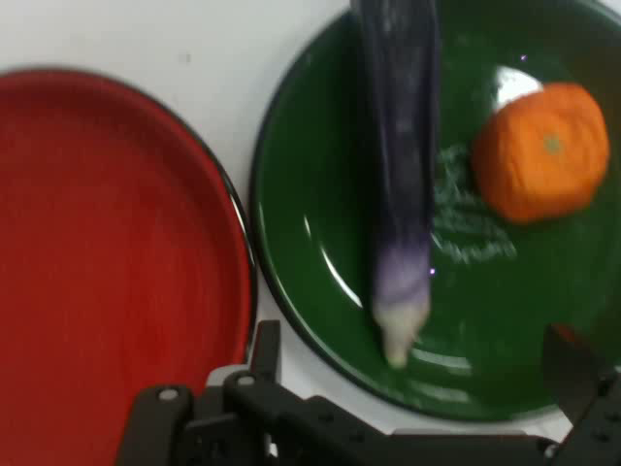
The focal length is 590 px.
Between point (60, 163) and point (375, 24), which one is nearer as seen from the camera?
point (375, 24)

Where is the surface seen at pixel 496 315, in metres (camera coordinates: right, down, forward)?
(0.098, 0.044, 0.314)

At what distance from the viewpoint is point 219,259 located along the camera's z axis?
0.324 metres

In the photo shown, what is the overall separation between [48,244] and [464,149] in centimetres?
24.1

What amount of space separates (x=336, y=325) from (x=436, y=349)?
0.055 m

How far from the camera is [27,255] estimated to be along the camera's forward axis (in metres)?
0.341

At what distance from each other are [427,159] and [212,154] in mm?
110

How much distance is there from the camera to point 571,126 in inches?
10.66

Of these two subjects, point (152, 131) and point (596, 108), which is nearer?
point (596, 108)

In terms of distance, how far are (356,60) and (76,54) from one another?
0.561ft

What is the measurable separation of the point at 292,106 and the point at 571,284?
174 mm

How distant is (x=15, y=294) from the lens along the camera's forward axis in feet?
1.116

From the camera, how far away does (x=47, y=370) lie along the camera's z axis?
335 millimetres

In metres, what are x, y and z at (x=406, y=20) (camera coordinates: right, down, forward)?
(0.043, -0.097, 0.271)

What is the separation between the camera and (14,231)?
0.343 m

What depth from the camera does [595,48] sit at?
0.308 metres

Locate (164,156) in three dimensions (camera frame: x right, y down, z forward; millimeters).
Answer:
(-83, -43, 332)

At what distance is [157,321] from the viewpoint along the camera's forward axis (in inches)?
13.04

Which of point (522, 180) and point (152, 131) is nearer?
point (522, 180)

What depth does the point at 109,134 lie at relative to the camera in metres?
0.339

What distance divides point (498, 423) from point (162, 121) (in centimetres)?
23.2
